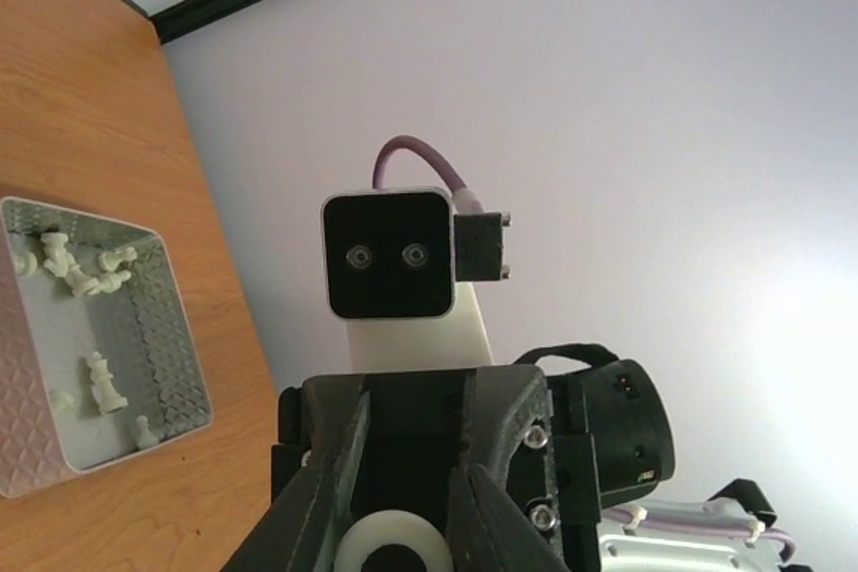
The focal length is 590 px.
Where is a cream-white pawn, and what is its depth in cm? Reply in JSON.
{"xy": [110, 400], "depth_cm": 43.1}
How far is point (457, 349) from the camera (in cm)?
19.4
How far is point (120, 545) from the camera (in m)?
0.401
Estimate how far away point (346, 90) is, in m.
0.794
